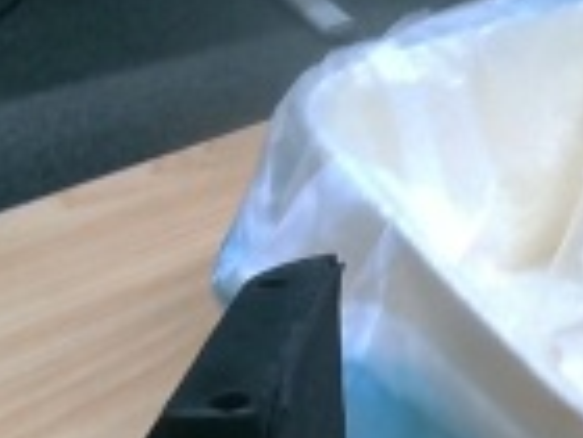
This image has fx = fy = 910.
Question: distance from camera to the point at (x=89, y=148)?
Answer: About 150.2 cm.

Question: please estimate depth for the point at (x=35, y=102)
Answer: About 159.8 cm.

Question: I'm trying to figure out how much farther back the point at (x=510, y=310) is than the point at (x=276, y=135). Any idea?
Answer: About 9.3 cm.

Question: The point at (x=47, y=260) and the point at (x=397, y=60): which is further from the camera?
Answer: The point at (x=47, y=260).

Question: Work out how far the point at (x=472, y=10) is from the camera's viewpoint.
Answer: About 29.2 cm.

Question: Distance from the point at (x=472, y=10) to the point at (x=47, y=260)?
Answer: About 22.6 cm.

